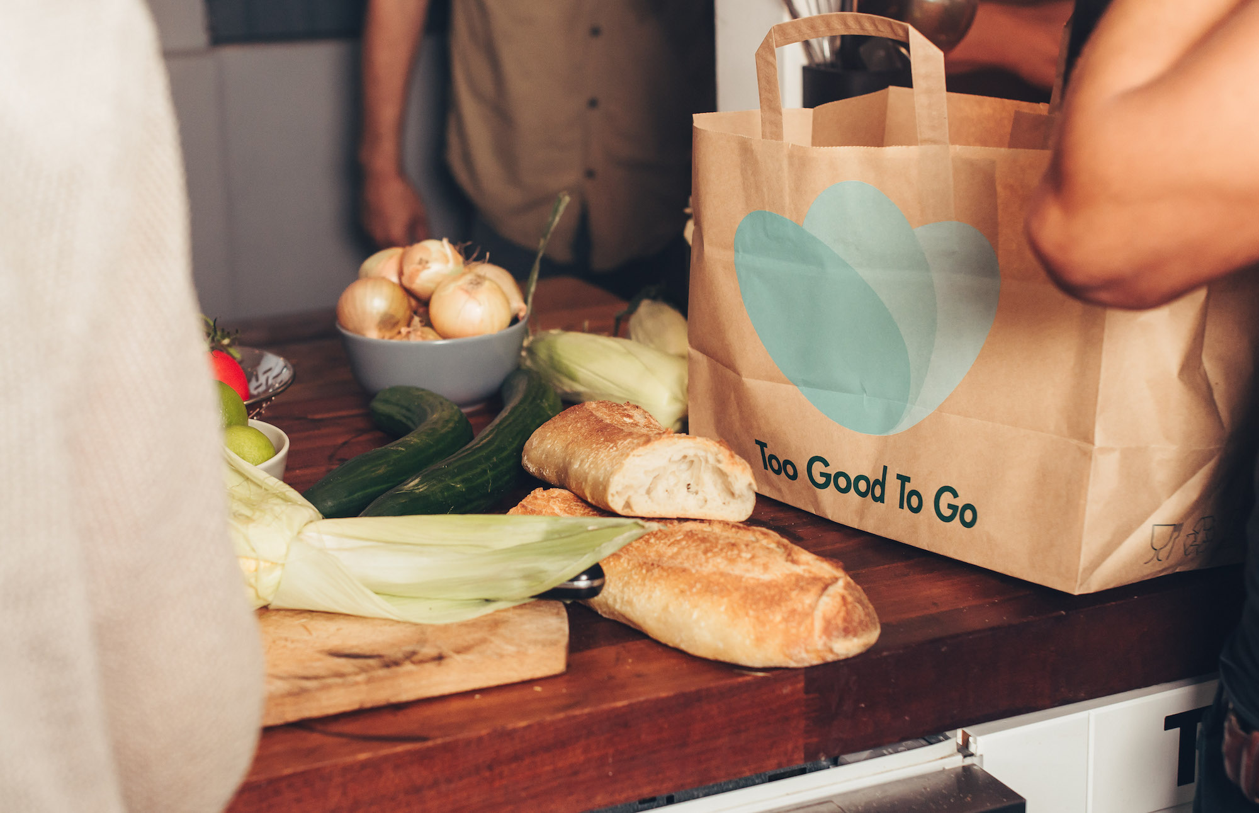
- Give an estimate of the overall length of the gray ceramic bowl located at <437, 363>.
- 13.7cm
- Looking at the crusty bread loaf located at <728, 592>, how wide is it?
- 7.6cm
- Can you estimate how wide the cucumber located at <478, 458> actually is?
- 4.2cm
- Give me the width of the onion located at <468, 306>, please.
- 6.7cm
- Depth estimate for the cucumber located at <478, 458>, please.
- 91.4cm
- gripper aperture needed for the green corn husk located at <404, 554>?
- 5.8cm
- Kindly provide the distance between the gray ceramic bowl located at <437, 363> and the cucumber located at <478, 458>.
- 19.5cm
